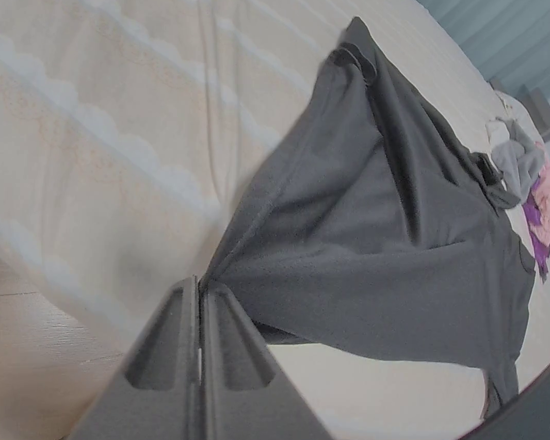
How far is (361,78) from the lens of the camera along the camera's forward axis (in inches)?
9.83

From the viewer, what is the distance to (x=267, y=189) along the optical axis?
153mm

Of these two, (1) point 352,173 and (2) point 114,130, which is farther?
(1) point 352,173

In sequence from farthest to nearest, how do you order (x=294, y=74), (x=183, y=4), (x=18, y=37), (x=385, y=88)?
(x=385, y=88) → (x=294, y=74) → (x=183, y=4) → (x=18, y=37)

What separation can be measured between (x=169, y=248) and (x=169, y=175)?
0.127 ft

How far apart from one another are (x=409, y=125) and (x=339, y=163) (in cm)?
16.6

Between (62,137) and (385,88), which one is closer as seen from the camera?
(62,137)

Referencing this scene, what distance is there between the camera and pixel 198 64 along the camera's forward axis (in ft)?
0.51

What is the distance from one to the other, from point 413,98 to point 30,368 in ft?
2.34

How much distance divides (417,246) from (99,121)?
250mm

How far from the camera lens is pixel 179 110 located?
14.2cm

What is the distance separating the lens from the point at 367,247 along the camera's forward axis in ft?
0.65

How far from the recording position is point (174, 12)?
153mm

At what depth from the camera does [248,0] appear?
211mm

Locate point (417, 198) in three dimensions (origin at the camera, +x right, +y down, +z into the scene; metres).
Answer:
(0.124, -0.014, 0.230)

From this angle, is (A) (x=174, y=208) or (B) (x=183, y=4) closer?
(A) (x=174, y=208)

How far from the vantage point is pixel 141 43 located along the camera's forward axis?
0.440ft

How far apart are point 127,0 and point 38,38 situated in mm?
77

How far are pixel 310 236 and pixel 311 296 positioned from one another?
3.6cm

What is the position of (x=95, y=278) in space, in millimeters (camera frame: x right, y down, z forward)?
(-81, 32, 109)

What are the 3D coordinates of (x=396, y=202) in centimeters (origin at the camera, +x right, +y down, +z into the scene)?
(10.3, -1.1, 22.7)

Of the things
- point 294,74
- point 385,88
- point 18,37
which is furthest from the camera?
point 385,88

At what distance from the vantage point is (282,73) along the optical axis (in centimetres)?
20.5
